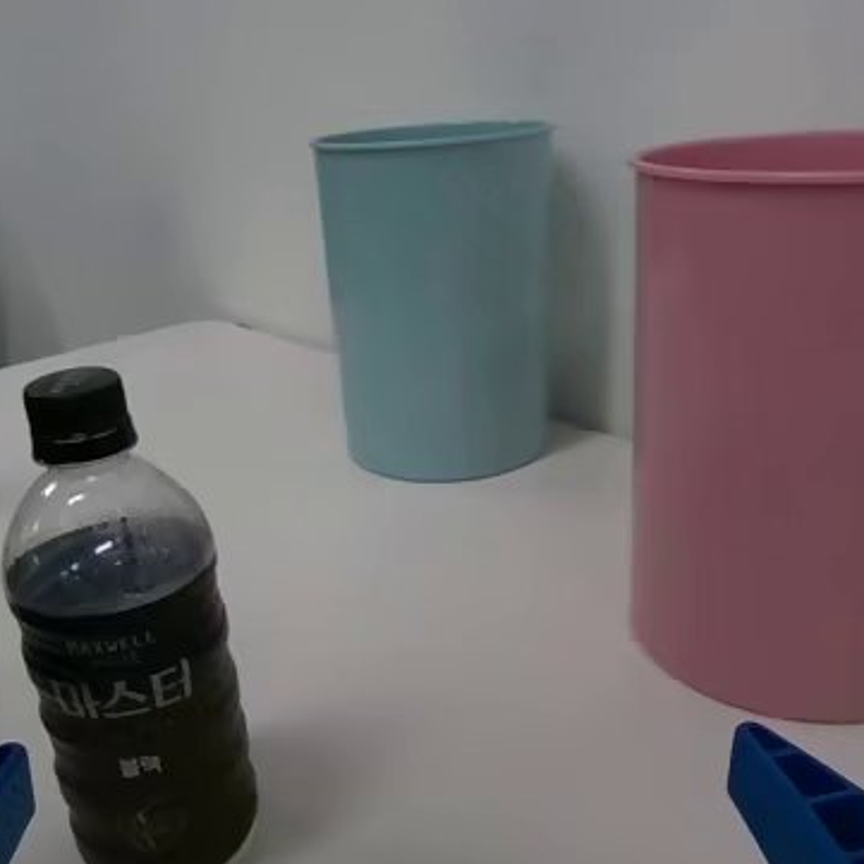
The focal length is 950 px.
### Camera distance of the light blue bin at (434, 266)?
58.5 centimeters

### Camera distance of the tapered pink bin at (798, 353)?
33.2 centimeters

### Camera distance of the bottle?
28.7 centimeters

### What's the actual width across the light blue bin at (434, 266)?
14.1 centimeters

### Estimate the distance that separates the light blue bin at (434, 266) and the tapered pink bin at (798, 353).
29.1 centimeters

